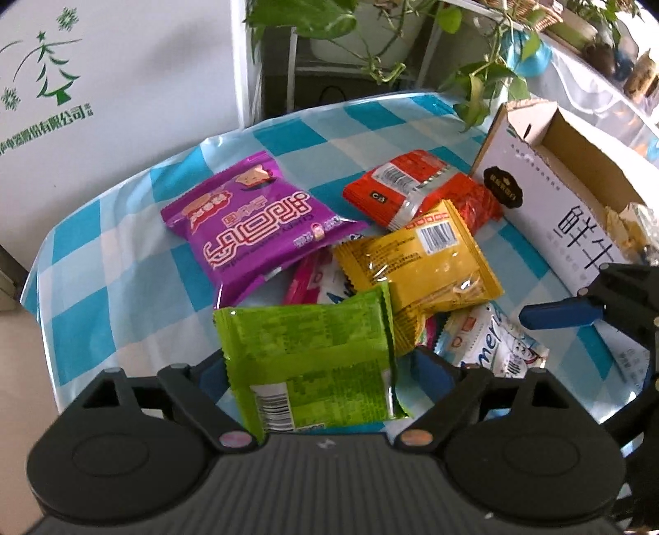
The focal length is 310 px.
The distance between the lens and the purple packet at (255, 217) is 0.162 m.
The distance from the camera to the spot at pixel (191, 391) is 0.078 m.
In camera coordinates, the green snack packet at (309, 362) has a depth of 0.130 m.
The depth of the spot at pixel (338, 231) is 0.161 m.
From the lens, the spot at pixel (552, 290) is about 0.198 m away.
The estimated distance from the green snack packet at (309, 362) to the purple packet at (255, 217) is 0.082 m.
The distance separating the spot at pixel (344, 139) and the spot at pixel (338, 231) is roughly 0.159 m.
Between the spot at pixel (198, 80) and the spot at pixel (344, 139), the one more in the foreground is the spot at pixel (198, 80).
